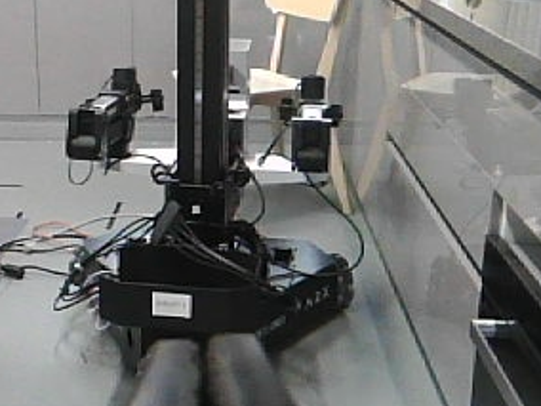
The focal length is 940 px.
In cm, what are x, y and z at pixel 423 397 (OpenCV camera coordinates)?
(31.1, 39.8, 198.7)

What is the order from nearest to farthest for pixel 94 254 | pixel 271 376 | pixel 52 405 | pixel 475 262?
pixel 271 376, pixel 475 262, pixel 52 405, pixel 94 254

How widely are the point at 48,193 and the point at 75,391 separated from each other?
55.63 inches

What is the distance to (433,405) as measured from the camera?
194.1cm

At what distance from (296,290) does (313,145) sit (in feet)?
1.17

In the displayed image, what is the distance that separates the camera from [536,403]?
124.7cm

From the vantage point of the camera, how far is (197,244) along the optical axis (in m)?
2.00

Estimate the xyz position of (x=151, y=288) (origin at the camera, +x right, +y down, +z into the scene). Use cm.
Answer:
(-24.6, 17.8, 194.1)

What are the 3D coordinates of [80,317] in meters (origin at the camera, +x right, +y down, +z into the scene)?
(-0.467, 0.282, 2.309)

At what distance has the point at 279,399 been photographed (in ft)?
0.33

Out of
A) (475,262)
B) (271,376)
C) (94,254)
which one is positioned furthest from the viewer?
(94,254)

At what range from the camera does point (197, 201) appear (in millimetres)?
2124

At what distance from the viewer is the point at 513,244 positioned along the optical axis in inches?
54.46

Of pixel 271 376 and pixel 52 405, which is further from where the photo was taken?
pixel 52 405

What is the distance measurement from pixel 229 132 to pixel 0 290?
74.4 cm

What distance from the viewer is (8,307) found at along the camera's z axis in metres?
2.34

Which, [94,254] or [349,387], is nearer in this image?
[349,387]

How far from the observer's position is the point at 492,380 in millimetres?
1472

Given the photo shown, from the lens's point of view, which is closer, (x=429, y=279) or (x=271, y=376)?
(x=271, y=376)

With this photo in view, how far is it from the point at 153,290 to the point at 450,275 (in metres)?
0.59

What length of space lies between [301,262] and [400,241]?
0.25 metres

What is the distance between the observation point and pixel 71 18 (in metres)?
3.82

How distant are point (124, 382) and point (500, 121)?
1026mm
